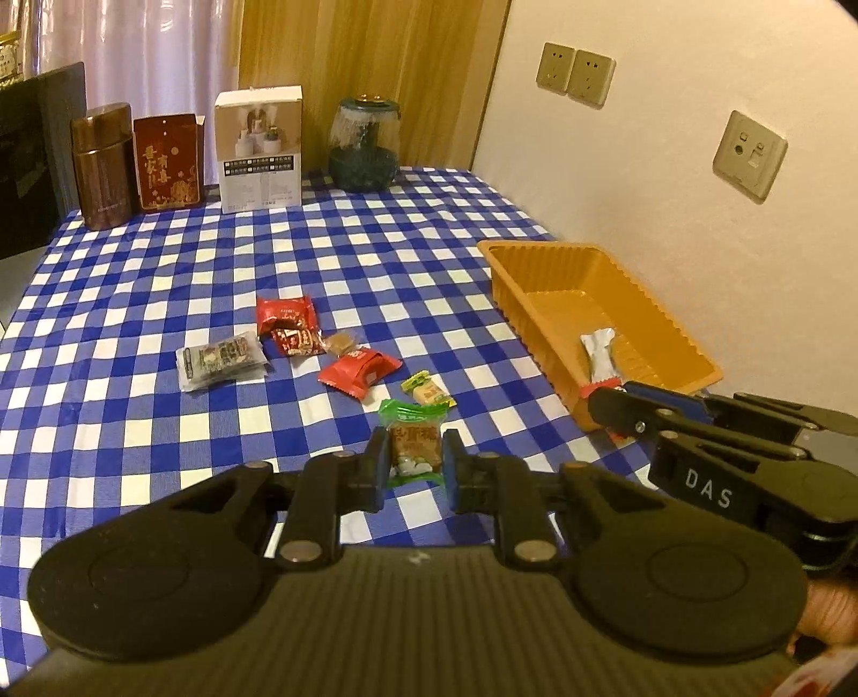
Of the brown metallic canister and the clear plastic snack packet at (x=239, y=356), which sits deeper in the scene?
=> the brown metallic canister
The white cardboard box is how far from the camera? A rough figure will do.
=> roughly 50 centimetres
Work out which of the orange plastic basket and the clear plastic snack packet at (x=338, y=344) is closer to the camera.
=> the clear plastic snack packet
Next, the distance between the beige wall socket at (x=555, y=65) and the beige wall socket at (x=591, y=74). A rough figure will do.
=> roughly 9 centimetres
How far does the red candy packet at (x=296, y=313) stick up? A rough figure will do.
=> roughly 2 centimetres
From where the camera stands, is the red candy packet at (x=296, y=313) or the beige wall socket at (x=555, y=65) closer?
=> the red candy packet
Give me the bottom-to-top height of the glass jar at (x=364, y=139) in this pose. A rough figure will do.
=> roughly 16 centimetres
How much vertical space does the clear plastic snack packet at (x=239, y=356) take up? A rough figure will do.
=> roughly 2 centimetres
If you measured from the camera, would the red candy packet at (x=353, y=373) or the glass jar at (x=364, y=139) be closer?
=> the red candy packet
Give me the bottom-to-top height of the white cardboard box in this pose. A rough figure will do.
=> roughly 18 centimetres
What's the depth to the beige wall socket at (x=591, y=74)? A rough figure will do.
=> roughly 49 centimetres
